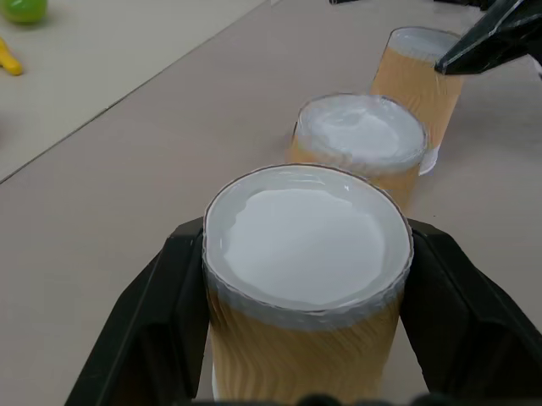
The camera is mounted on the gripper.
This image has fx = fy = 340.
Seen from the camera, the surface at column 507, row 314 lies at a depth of 6 centimetres.
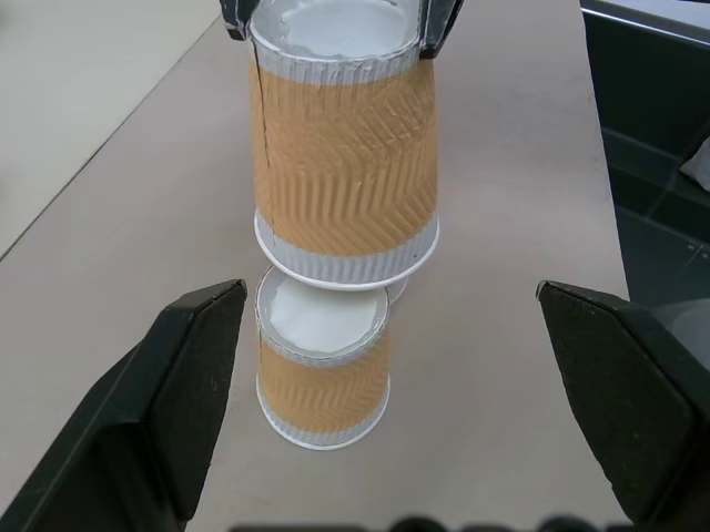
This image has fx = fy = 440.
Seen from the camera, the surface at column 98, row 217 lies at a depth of 30 centimetres.
